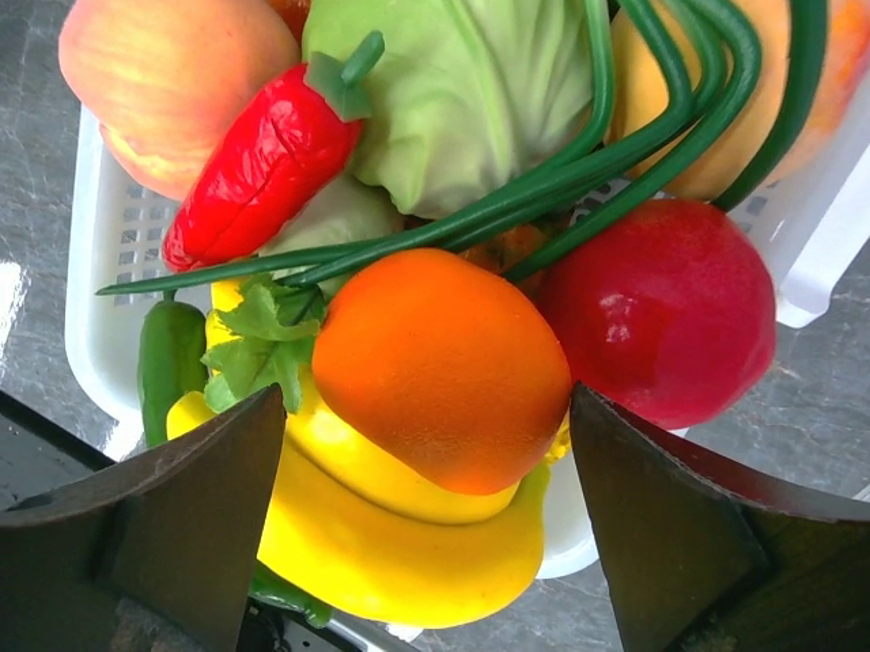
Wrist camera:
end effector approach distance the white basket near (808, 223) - 63 mm
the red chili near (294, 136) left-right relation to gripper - Left
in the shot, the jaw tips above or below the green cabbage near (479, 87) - Below
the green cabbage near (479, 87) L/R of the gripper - Right
